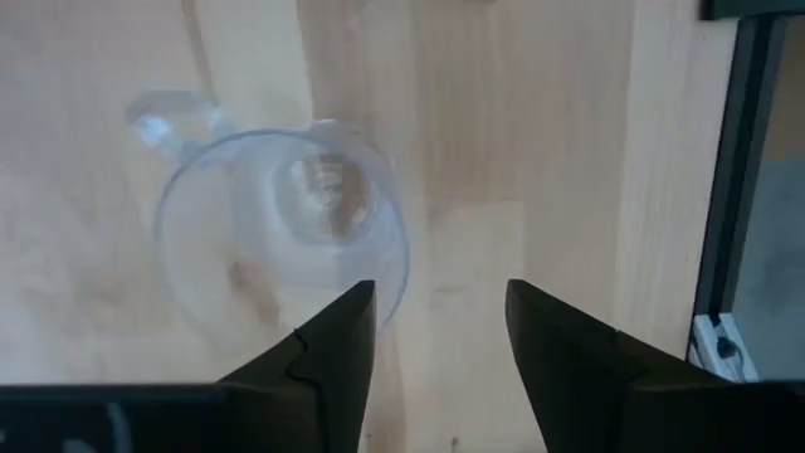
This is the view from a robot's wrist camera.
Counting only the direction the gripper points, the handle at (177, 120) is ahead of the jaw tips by 0.091 meters.
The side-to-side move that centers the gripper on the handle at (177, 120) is 0.113 meters left.
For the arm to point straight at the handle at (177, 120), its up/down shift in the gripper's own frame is 0.040 meters up.
